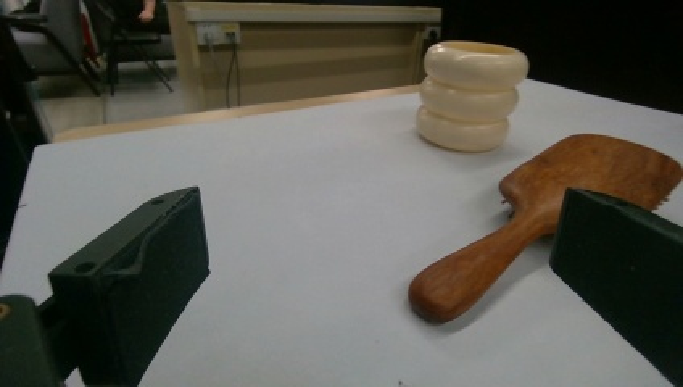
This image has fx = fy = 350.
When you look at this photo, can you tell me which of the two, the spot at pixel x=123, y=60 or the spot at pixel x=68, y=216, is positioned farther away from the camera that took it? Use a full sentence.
In terms of distance to the camera, between the spot at pixel x=123, y=60 and the spot at pixel x=68, y=216 the larger belongs to the spot at pixel x=123, y=60.
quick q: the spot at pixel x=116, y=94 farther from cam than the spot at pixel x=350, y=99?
Yes.
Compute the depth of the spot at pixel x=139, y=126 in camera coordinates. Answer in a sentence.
The camera's distance to the spot at pixel x=139, y=126 comes out to 45.6cm.
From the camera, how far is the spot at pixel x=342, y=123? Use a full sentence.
The spot at pixel x=342, y=123 lies at roughly 43.6cm from the camera.
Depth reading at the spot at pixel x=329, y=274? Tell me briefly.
The depth of the spot at pixel x=329, y=274 is 21.0cm.
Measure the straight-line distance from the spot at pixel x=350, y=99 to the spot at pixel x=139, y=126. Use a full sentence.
From the spot at pixel x=350, y=99 to the spot at pixel x=139, y=126 it is 32.5cm.
